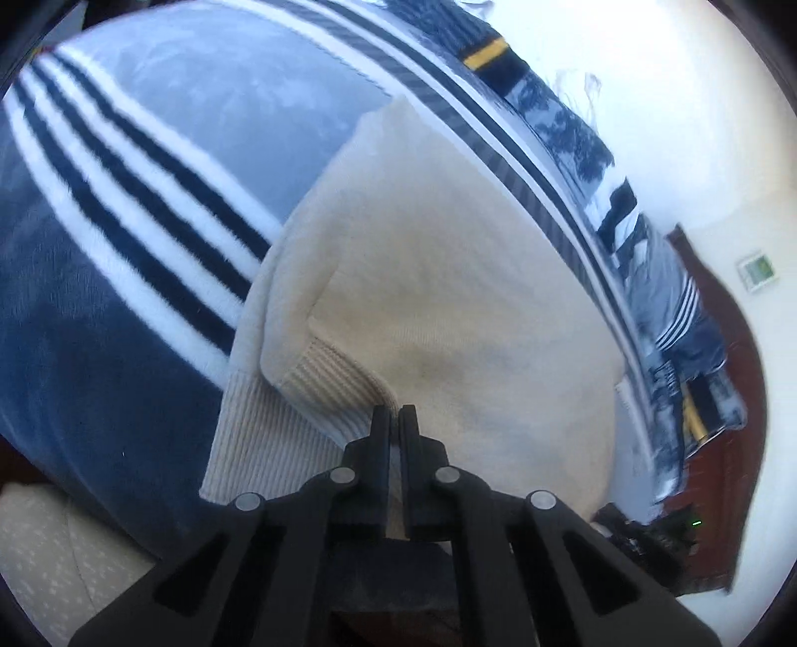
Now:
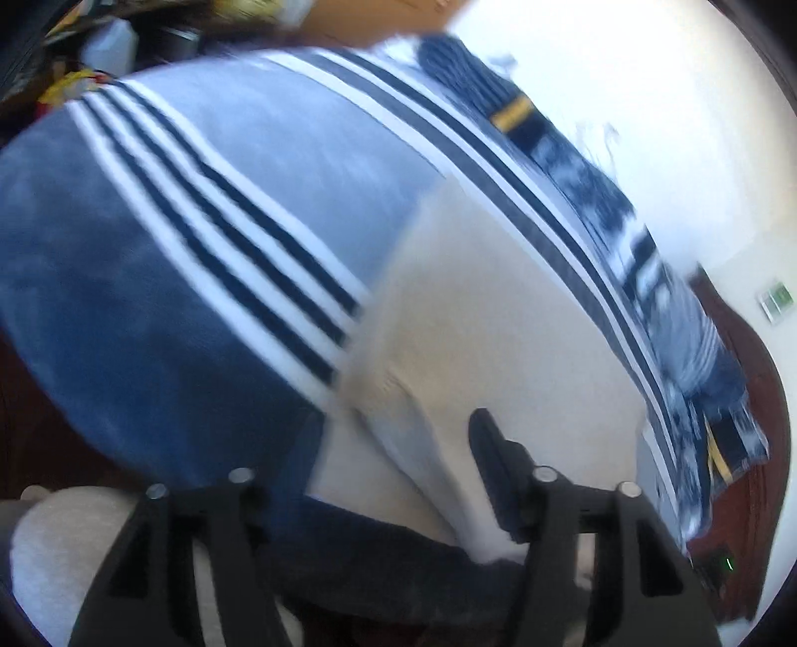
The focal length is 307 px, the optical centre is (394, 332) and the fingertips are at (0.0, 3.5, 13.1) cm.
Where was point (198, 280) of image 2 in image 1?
[84, 240]
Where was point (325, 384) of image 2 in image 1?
[220, 350]
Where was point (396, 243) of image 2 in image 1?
[325, 168]
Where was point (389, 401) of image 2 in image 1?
[308, 365]
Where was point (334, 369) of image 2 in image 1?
[232, 329]
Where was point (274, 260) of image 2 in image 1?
[171, 203]
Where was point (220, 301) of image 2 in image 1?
[107, 261]
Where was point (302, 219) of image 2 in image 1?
[211, 153]
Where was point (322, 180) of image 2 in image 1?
[245, 108]
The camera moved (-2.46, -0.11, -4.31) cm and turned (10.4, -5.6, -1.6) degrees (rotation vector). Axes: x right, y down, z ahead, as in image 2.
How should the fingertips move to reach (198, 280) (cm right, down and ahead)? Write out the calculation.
In image 1: (84, 240)
Lens distortion: too large to triangulate
Depth ≈ 14.3 cm
Right of the camera ≈ -10.9 cm
Down from the camera ≈ -2.9 cm
From the fingertips = (right, down, depth) − fingertips = (-10.9, -2.9, 14.3) − (0.0, 3.5, 13.1) = (-10.9, -6.4, 1.2) cm
Between the fingers? no
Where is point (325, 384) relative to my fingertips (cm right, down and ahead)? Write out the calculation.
In image 1: (220, 350)
Lens distortion: too large to triangulate
Depth ≈ 16.4 cm
Right of the camera ≈ -3.8 cm
Down from the camera ≈ 2.9 cm
From the fingertips = (right, down, depth) − fingertips = (-3.8, 2.9, 16.4) − (0.0, 3.5, 13.1) = (-3.8, -0.6, 3.3) cm
Between the fingers? no
